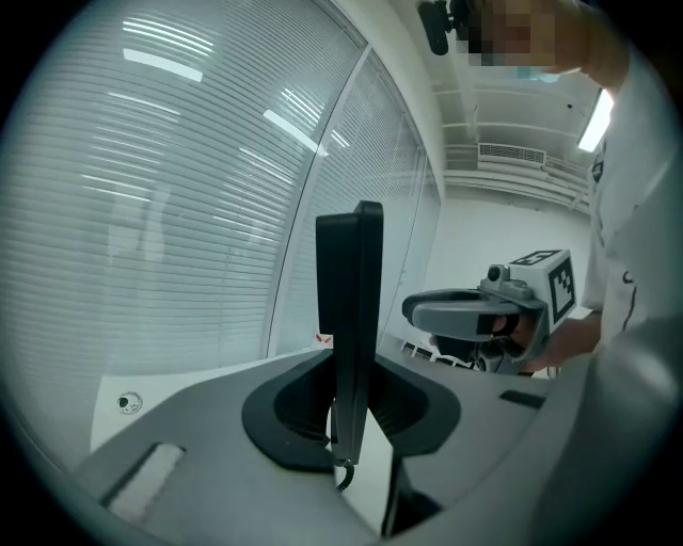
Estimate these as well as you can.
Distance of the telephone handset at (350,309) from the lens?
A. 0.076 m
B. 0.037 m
A.
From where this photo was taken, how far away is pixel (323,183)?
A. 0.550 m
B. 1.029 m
A.
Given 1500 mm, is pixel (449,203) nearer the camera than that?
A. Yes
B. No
B.
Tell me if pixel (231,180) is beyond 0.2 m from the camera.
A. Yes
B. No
A.
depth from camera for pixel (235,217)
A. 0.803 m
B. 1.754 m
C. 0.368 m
C.
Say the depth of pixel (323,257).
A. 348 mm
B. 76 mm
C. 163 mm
B.
